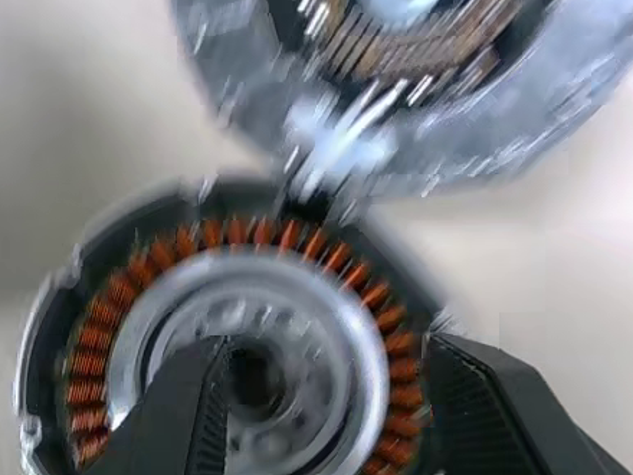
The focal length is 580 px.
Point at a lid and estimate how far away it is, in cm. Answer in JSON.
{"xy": [392, 69], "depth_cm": 11.9}
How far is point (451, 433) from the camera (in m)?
0.08
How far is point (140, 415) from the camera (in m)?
0.07
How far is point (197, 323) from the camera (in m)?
0.12
